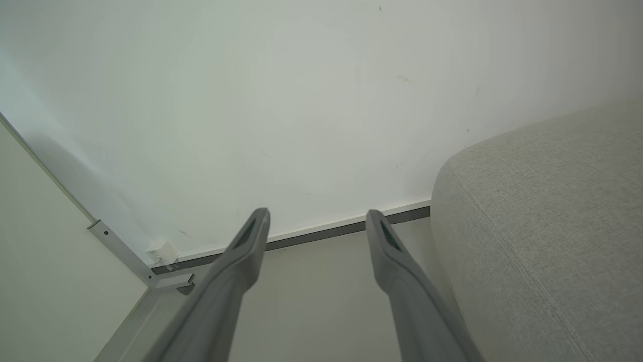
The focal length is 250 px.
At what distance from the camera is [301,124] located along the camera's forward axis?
0.686 m

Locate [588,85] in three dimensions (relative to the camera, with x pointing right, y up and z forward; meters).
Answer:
(0.651, 0.277, 0.554)

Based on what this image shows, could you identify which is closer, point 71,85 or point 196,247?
point 71,85

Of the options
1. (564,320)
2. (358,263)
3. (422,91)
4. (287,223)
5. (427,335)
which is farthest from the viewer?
(287,223)

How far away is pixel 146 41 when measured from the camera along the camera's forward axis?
23.78 inches

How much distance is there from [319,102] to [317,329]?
588mm

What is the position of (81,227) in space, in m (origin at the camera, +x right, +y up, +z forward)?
(-0.755, -0.087, 0.750)

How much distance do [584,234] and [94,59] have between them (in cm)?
104.6

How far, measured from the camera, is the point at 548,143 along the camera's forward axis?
1.081 ft

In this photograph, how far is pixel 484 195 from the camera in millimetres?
333

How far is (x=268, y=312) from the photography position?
28.67 inches

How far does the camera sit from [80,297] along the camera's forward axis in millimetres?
699

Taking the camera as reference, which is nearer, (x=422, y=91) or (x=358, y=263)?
(x=422, y=91)

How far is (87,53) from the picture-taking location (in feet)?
2.063

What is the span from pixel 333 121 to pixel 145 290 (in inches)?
35.61

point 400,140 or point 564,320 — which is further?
point 400,140

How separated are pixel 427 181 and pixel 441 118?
7.45 inches

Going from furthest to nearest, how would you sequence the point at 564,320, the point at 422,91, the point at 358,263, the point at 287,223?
the point at 287,223 → the point at 358,263 → the point at 422,91 → the point at 564,320

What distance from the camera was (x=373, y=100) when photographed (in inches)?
24.83

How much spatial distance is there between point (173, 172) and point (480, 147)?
864 millimetres

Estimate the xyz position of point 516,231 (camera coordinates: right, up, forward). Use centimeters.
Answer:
(22.1, -3.5, 27.1)

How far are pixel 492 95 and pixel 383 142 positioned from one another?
0.934ft

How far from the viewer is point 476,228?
0.322m
